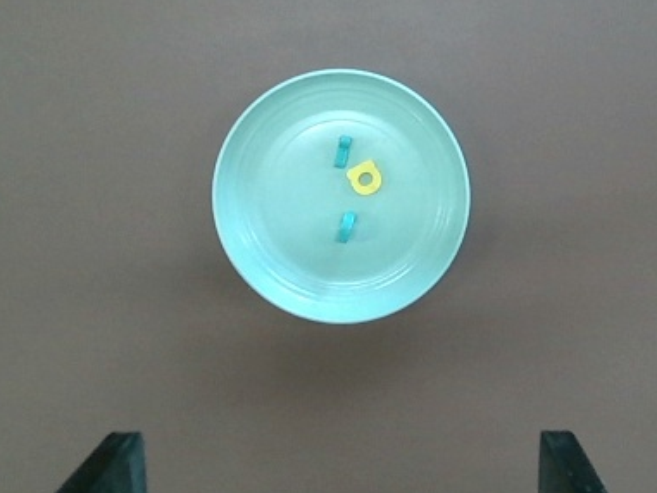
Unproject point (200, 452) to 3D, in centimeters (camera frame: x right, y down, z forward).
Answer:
(-10.6, 17.3, 58.9)

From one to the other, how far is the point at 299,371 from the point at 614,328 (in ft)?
0.88

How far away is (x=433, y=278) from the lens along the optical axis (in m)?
0.52

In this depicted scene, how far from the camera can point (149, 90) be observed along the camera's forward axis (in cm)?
53.0

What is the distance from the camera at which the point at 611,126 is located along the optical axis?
1.696 feet

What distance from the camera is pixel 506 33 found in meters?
0.51

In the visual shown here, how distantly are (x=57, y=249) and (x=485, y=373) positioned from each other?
1.199 feet

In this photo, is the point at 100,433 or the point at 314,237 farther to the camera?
the point at 100,433

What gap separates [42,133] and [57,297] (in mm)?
133

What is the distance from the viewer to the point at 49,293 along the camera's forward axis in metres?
0.57

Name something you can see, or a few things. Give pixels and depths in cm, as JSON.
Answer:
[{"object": "pale mint-green plate", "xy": [262, 257], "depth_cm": 54.0}]

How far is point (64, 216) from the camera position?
0.55 meters

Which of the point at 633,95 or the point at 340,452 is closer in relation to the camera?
the point at 633,95

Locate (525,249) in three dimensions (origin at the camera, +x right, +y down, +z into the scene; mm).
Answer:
(162, 2, 541)

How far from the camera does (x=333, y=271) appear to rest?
54.5 cm

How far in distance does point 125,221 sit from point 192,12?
17.4cm

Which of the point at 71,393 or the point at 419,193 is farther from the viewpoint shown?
the point at 71,393

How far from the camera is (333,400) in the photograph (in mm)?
574
